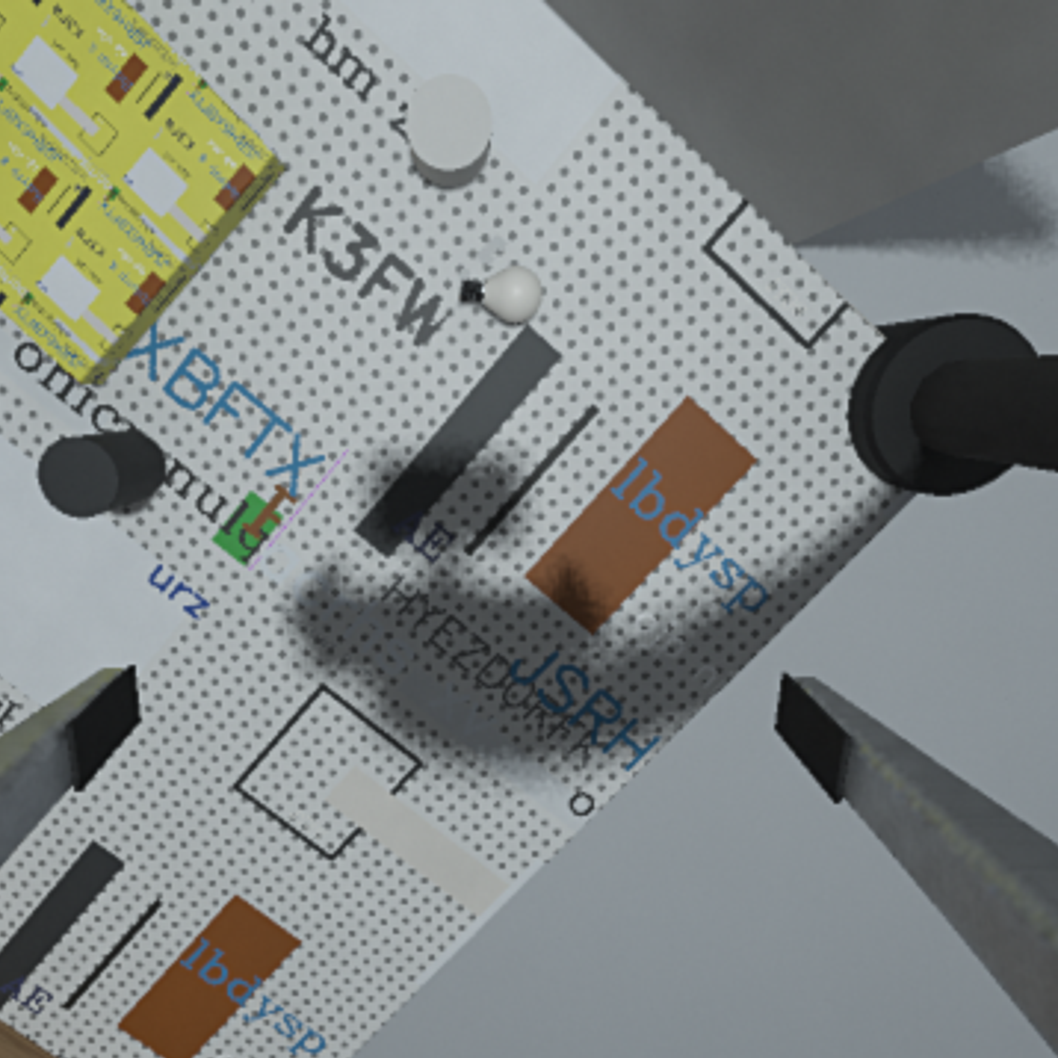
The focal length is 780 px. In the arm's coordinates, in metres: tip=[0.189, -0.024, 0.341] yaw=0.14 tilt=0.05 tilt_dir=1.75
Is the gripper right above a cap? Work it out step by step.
Cap: at (450, 128)
Going straight down, the gripper lands at: (460, 477)
Gap right in the image ≈ -0.006 m
Gap up in the image ≈ 0.162 m
Image right, in the arm's axes = (cos(yaw), sin(yaw)) = (cos(0.14), sin(0.14)) = (0.990, 0.140)
Image up, in the arm's axes = (-sin(yaw), cos(yaw)) = (-0.140, 0.990)
Move = gap right × image right + gap up × image up = -0.006 × (0.990, 0.140) + 0.162 × (-0.140, 0.990) = (-0.029, 0.160) m
Target = tip + move = (0.189, -0.024) + (-0.029, 0.160) = (0.160, 0.136) m
Distance to move = √((-0.029)² + 0.160²) = 0.163 m
Lined up (within 0.02 m)? 0.163 ≥ 0.02, so no
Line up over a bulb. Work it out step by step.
Bulb: at (506, 294)
Going straight down, the gripper lands at: (460, 477)
Gap right in the image ≈ 0.021 m
Gap up in the image ≈ 0.091 m
Image right, in the arm's axes = (cos(yaw), sin(yaw)) = (cos(0.14), sin(0.14)) = (0.990, 0.140)
Image up, in the arm's axes = (-sin(yaw), cos(yaw)) = (-0.140, 0.990)
Move = gap right × image right + gap up × image up = 0.021 × (0.990, 0.140) + 0.091 × (-0.140, 0.990) = (0.008, 0.093) m
Target = tip + move = (0.189, -0.024) + (0.008, 0.093) = (0.197, 0.069) m
Distance to move = √(0.008² + 0.093²) = 0.093 m
Already lined up (within 0.02 m)? 0.093 ≥ 0.02, so no
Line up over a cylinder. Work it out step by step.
Cylinder: at (101, 471)
Going straight down, the gripper lands at: (460, 477)
Gap right in the image ≈ -0.166 m
Gap up in the image ≈ 0.009 m
Image right, in the arm's axes = (cos(yaw), sin(yaw)) = (cos(0.14), sin(0.14)) = (0.990, 0.140)
Image up, in the arm's axes = (-sin(yaw), cos(yaw)) = (-0.140, 0.990)
Move = gap right × image right + gap up × image up = -0.166 × (0.990, 0.140) + 0.009 × (-0.140, 0.990) = (-0.166, -0.014) m
Target = tip + move = (0.189, -0.024) + (-0.166, -0.014) = (0.023, -0.038) m
Distance to move = √((-0.166)² + (-0.014)²) = 0.167 m
Already lined up (within 0.02 m)? 0.167 ≥ 0.02, so no
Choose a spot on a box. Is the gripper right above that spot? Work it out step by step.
Box: at (42, 155)
Going straight down, the gripper lands at: (460, 477)
Gap right in the image ≈ -0.196 m
Gap up in the image ≈ 0.152 m
Image right, in the arm's axes = (cos(yaw), sin(yaw)) = (cos(0.14), sin(0.14)) = (0.990, 0.140)
Image up, in the arm's axes = (-sin(yaw), cos(yaw)) = (-0.140, 0.990)
Move = gap right × image right + gap up × image up = -0.196 × (0.990, 0.140) + 0.152 × (-0.140, 0.990) = (-0.215, 0.123) m
Target = tip + move = (0.189, -0.024) + (-0.215, 0.123) = (-0.026, 0.099) m
Distance to move = √((-0.215)² + 0.123²) = 0.248 m
Lined up (within 0.02 m)? 0.248 ≥ 0.02, so no
